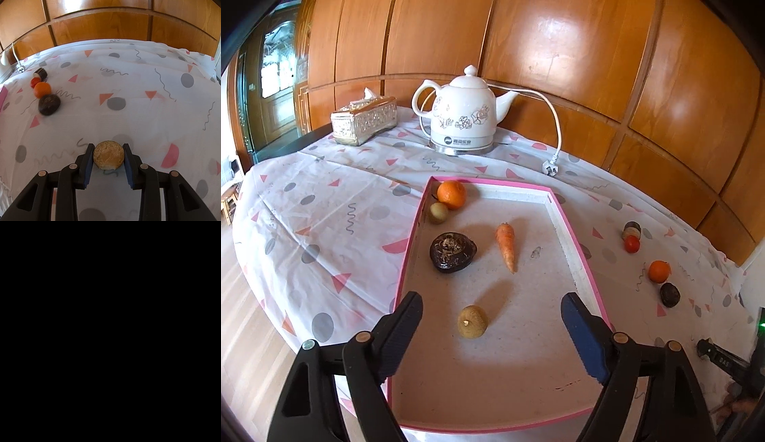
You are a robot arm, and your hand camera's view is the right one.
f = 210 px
Please verify whether the lens is less than 30 inches from the white kettle at (463, 112).

Yep.

i need the depth for the small tan fruit at (473, 321)
Measure in inches. Number only.

6

How far back from the lens is the desk at (323, 217) in inches? Number only.

9

How distant is the small tan fruit at (473, 321) from the tissue box at (364, 119) in inches? Number only.

20

What's the 3D distance the dark brown fruit at (453, 252) to the white kettle at (463, 112) in inches? Number only.

12

